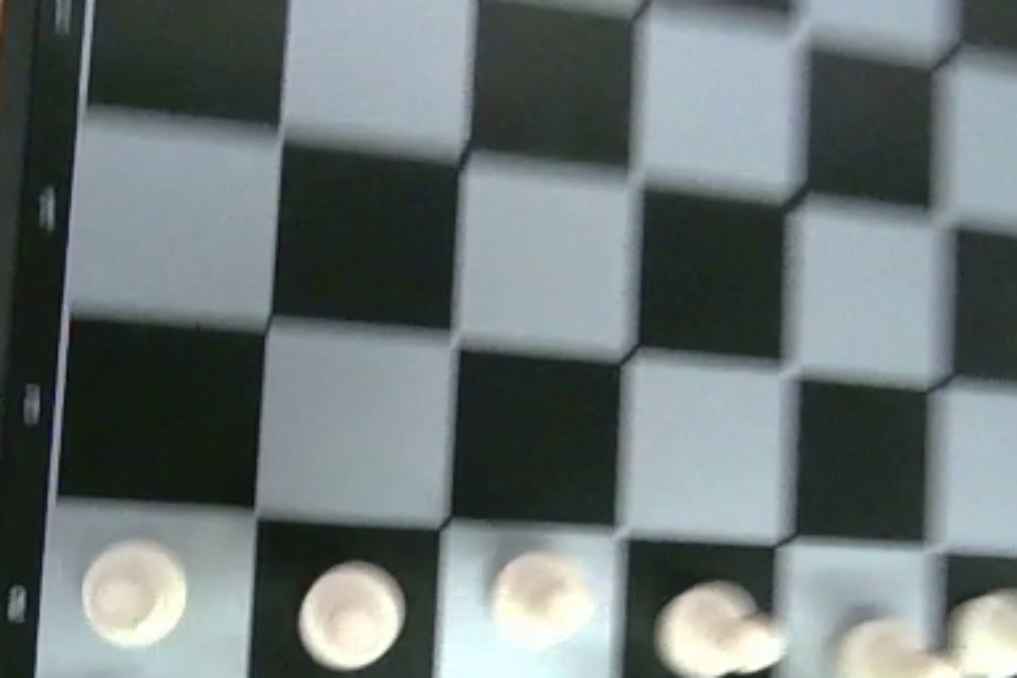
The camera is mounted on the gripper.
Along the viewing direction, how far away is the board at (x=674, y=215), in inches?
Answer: 7
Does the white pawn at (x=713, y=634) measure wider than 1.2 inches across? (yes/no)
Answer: No
